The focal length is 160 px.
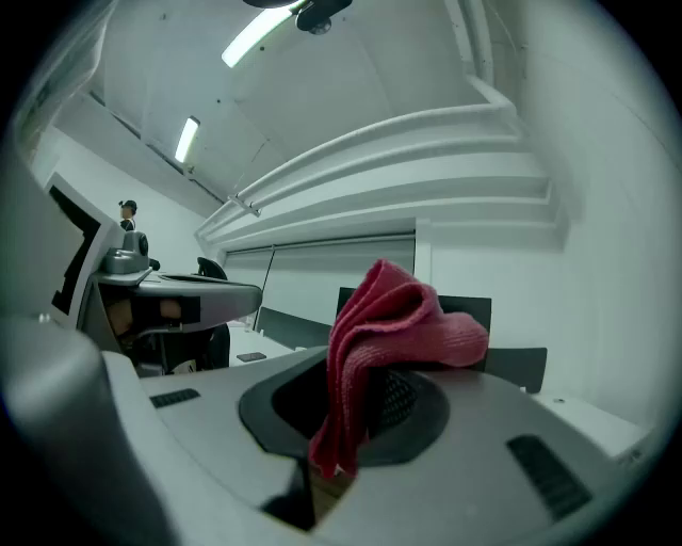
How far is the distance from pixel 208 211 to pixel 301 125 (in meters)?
3.517

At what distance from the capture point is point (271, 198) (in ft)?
4.877

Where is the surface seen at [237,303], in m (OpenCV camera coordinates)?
(-0.096, 0.031, 0.127)

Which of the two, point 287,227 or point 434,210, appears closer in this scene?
point 434,210

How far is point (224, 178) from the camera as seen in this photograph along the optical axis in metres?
2.756

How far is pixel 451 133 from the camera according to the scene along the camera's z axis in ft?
3.045

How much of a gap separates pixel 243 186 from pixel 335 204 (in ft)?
9.125

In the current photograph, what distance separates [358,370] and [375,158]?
3.635ft

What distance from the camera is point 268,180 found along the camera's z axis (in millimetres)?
1213

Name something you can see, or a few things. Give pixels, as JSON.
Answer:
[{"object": "cloth", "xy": [388, 324]}]

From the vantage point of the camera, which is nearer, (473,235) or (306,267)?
(473,235)

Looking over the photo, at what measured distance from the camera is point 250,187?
52.20 inches

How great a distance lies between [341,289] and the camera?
0.711m

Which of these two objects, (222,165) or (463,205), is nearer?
(463,205)

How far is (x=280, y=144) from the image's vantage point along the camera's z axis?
193.0 cm

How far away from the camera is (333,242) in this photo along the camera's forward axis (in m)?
1.582

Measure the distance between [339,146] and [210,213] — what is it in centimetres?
441.0

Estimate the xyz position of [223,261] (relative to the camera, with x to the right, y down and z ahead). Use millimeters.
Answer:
(-2709, -156, 3099)
